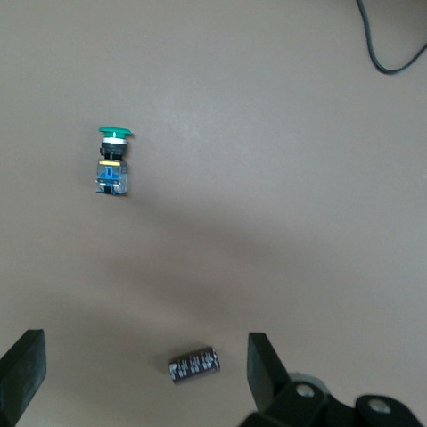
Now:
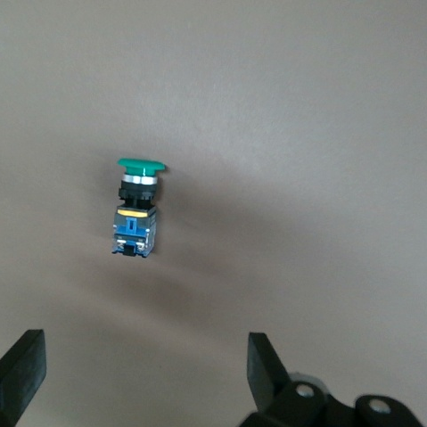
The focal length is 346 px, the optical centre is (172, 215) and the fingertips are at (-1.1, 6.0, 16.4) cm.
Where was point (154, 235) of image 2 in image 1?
[126, 183]
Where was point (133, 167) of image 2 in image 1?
[109, 131]
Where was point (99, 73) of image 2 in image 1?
[83, 70]
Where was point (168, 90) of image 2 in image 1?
[133, 80]
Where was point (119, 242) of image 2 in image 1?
[100, 185]
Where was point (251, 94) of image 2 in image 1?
[190, 83]
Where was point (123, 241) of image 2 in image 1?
[103, 184]
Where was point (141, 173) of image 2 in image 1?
[114, 135]
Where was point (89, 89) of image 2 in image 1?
[76, 81]
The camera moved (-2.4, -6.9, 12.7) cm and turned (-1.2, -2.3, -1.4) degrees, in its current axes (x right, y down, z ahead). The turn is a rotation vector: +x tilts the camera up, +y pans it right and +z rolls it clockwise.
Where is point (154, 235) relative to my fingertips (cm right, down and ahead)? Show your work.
Same point in image 1: (126, 183)
Lens distortion: small
With the camera's turn undone = (126, 183) rotated by (1.2, 2.3, 1.4) degrees = (141, 175)
Parallax in y = 175 − 235 = -60 px
Pixels from centre = 175 − 215 = -40 px
Depth = (focal length × move down − pixels from centre × move ahead) / parallax = (346 × (-6.9) − (-40) × 12.7) / (-60) = (-2387.4 − (-508)) / (-60) = -1879.4 / (-60) = 31.3 cm
Right of the camera = (x − centre x) × depth / focal length = (154 − 172) × 31.3 / 346 = -1.6 cm
Down from the camera = (y − centre y) × depth / focal length = (235 − 215) × 31.3 / 346 = 1.8 cm
Offset = (right, down, depth) − fingertips = (-1.6, 1.8, 31.3) − (-1.1, 6.0, 16.4) = (-0.5, -4.2, 14.9) cm
Between the fingers? no
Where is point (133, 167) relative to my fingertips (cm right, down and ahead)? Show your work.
Same point in image 1: (109, 131)
Lens distortion: small
With the camera's turn undone = (109, 131) rotated by (1.2, 2.3, 1.4) degrees = (125, 123)
Parallax in y = 123 − 167 = -44 px
Pixels from centre = 123 − 215 = -92 px
Depth = (focal length × move down − pixels from centre × move ahead) / parallax = (346 × (-6.9) − (-92) × 12.7) / (-44) = (-2387.4 − (-1168.4)) / (-44) = -1219 / (-44) = 27.7 cm
Right of the camera = (x − centre x) × depth / focal length = (133 − 172) × 27.7 / 346 = -3.1 cm
Down from the camera = (y − centre y) × depth / focal length = (167 − 215) × 27.7 / 346 = -3.8 cm
Offset = (right, down, depth) − fingertips = (-3.1, -3.8, 27.7) − (-1.1, 6.0, 16.4) = (-2.0, -9.8, 11.3) cm
Between the fingers? no
